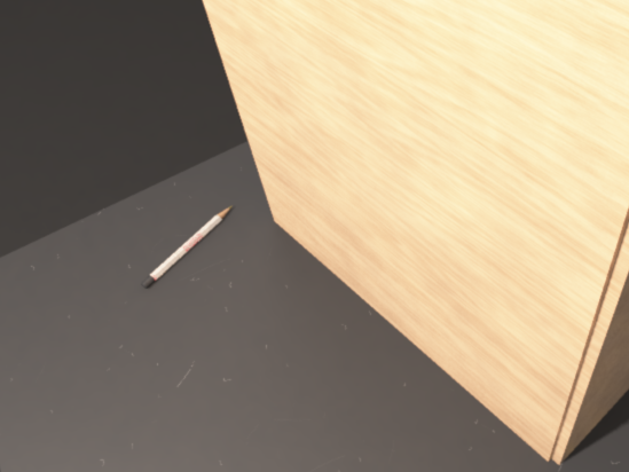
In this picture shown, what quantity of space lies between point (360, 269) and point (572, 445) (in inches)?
7.73

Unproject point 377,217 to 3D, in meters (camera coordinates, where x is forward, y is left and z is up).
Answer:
(0.466, -0.041, 0.012)

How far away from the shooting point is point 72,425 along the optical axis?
57.0 cm

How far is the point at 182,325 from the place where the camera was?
1.995ft

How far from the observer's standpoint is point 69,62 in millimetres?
2286

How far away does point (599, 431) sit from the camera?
501 millimetres

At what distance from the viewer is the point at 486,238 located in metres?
0.370

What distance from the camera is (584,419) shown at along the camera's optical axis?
45.3 cm

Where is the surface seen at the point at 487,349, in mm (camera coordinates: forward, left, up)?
(458, -111, -73)

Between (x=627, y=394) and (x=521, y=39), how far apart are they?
35.1cm

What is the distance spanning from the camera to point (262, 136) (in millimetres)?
544

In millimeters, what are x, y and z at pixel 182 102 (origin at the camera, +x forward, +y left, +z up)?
(2102, 374, 381)

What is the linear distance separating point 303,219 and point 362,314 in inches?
3.58

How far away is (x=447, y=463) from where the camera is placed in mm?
506

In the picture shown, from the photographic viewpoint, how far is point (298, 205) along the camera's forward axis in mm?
578

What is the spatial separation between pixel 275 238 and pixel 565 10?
43.6 centimetres
